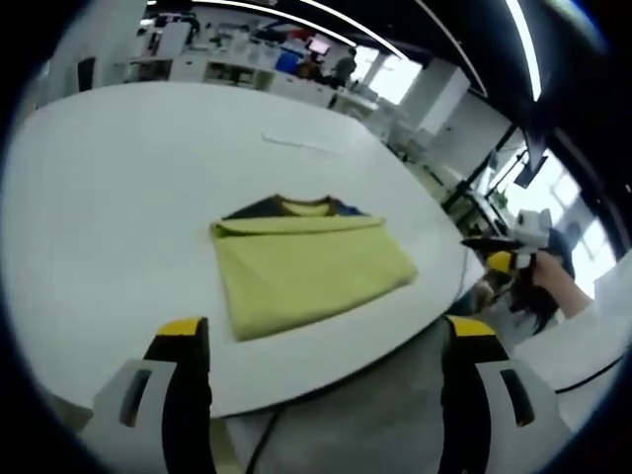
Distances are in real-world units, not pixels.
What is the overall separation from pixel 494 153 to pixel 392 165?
531 mm

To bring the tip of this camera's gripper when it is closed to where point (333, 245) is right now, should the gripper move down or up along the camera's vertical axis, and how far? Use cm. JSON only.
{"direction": "up", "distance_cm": 2.7}

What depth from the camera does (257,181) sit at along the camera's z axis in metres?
0.403

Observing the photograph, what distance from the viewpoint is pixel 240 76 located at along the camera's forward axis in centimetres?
325.1

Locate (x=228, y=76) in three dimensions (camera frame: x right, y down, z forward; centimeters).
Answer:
(-206.5, -335.1, 324.6)

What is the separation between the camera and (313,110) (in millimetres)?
982

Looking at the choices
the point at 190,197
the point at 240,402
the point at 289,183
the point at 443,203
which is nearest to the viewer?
the point at 240,402

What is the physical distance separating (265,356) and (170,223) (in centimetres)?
22.9

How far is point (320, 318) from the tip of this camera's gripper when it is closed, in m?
0.155

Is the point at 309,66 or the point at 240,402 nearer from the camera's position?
the point at 240,402

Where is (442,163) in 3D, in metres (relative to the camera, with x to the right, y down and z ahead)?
(2.902, -1.679, 4.362)

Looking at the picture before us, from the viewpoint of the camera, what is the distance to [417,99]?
351.5cm

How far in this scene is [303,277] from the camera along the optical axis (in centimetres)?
29.4

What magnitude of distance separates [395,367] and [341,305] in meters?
0.151

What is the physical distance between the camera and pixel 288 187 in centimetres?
43.5

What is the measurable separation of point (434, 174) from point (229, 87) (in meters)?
5.099

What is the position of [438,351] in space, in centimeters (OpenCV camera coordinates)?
(23.0, 23.9, 32.6)

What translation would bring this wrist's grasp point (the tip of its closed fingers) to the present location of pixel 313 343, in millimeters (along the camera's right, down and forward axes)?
(-11, 91, 116)

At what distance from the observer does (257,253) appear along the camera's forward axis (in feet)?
0.943

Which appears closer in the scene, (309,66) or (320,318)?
(320,318)

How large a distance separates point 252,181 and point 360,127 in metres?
0.979

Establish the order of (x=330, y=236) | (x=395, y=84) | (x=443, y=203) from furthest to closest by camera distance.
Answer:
(x=395, y=84) > (x=443, y=203) > (x=330, y=236)

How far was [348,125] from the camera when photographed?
3.385 ft

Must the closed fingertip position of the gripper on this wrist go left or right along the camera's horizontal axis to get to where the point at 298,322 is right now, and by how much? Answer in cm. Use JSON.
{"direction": "left", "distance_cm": 3.0}

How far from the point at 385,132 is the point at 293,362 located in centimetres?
273.9

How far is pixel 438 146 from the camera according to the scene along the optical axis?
438.0 centimetres

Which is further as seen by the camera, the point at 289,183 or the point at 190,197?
the point at 289,183
